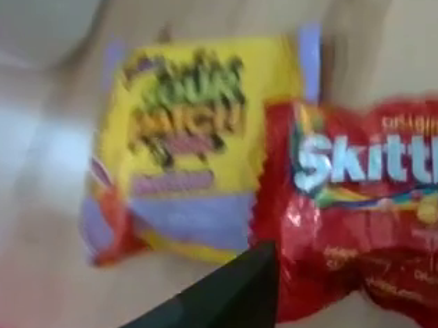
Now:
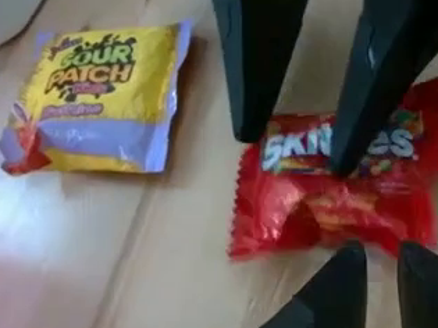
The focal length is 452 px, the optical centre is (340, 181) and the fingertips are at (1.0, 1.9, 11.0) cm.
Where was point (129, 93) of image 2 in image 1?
[245, 150]
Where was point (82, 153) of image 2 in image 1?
[194, 243]
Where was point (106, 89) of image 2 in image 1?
[213, 145]
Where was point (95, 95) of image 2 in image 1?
[199, 155]
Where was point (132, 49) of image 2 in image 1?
[238, 76]
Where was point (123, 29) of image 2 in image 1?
[219, 41]
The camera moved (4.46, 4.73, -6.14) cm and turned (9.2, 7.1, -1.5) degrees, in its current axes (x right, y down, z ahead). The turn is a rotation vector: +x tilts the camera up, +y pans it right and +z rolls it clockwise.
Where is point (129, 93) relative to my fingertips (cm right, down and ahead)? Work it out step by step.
In image 1: (245, 150)
Lens distortion: small
Without the rotation = (245, 150) rotated by (-9.2, -7.1, 1.5) degrees = (184, 220)
Parallax in y = 220 - 93 = 127 px
Pixels from centre = 220 - 181 = 39 px
Depth = (focal length · move down - pixels from centre · move ahead) / parallax = (452 · 4.73 - 39 · (-6.14)) / 127 = (2137.96 - (-239.46)) / 127 = 2377.42 / 127 = 18.7 cm
Right of the camera = (x - centre x) · depth / focal length = (129 - 340) · 18.7 / 452 = -8.7 cm
Down from the camera = (y - centre y) · depth / focal length = (93 - 181) · 18.7 / 452 = -3.6 cm
Offset = (right, down, depth) - fingertips = (-8.7, -3.6, 18.7) - (1.0, 1.9, 11.0) = (-9.7, -5.5, 7.7) cm
Between the fingers? no
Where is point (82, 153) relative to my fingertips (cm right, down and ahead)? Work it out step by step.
In image 1: (194, 243)
Lens distortion: small
Without the rotation = (194, 243) rotated by (-9.2, -7.1, 1.5) degrees = (120, 320)
Parallax in y = 320 - 153 = 167 px
Pixels from centre = 320 - 181 = 139 px
Depth = (focal length · move down - pixels from centre · move ahead) / parallax = (452 · 4.73 - 139 · (-6.14)) / 167 = (2137.96 - (-853.46)) / 167 = 2991.42 / 167 = 17.9 cm
Right of the camera = (x - centre x) · depth / focal length = (82 - 340) · 17.9 / 452 = -10.2 cm
Down from the camera = (y - centre y) · depth / focal length = (153 - 181) · 17.9 / 452 = -1.1 cm
Offset = (right, down, depth) - fingertips = (-10.2, -1.1, 17.9) - (1.0, 1.9, 11.0) = (-11.2, -3.0, 6.9) cm
Between the fingers? no
